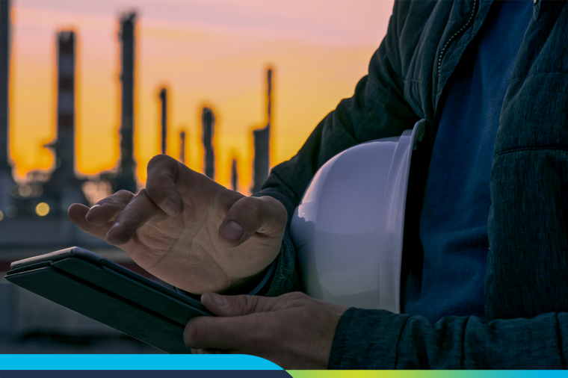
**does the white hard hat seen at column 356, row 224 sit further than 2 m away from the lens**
nope

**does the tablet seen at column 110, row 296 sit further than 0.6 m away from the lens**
yep

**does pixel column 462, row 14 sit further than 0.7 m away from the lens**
yep

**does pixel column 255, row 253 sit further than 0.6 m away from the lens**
yep

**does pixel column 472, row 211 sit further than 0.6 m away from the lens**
yep

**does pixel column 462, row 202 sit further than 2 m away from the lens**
nope

